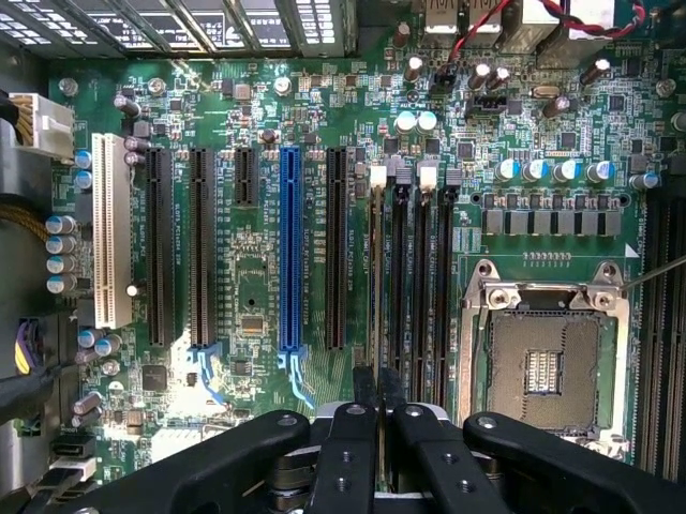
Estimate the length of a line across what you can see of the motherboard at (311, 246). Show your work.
True span ≈ 26.8 cm
Edge pixels: (70, 256), (644, 233)
Span in pixels = √((644 − 70)² + (256 − 233)²) = 574 px
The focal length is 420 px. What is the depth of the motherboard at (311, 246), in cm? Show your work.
Depth = focal length × true span ÷ span in pixels = 420 × 26.8 ÷ 574 = 19.6 cm
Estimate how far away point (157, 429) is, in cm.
20.4
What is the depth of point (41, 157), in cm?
19.3
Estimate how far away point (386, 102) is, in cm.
19.1
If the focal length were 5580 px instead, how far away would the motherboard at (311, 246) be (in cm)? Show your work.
Depth = focal length × true span ÷ span in pixels = 5580 × 26.8 ÷ 574 = 260.5 cm
